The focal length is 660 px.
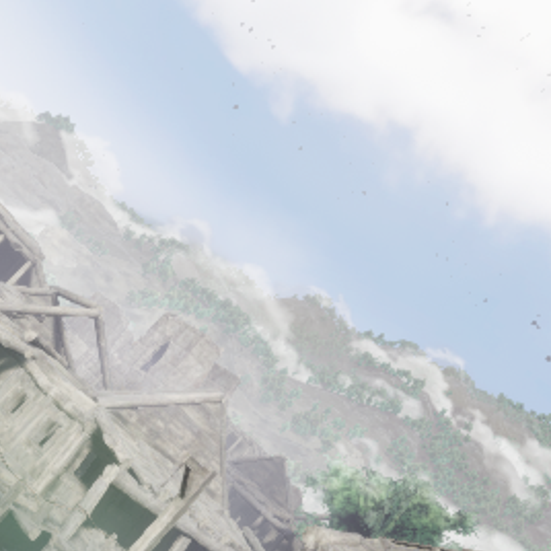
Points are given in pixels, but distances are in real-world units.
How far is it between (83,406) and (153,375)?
818 inches

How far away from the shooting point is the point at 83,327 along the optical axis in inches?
3019

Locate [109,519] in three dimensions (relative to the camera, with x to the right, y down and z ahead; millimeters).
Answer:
(-5598, 8199, 21251)

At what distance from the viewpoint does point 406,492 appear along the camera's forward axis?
34.1m

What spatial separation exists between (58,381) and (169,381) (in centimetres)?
1869

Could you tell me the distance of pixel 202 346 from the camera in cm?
4077

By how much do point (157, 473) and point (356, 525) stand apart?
18.9 meters

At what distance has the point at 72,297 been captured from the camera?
31.9 m

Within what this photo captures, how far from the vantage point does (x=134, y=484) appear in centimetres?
1878

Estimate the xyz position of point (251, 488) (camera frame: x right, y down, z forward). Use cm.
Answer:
(-195, 1594, 4827)

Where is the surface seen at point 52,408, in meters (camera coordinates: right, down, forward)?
(-7.35, 4.38, 20.72)

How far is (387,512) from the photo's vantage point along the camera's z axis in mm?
32989

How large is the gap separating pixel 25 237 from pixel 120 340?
37176 millimetres

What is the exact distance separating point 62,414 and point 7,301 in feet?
31.7

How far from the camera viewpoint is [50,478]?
61.5 feet

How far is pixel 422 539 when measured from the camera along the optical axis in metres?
34.6

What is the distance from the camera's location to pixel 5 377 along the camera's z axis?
74.8ft
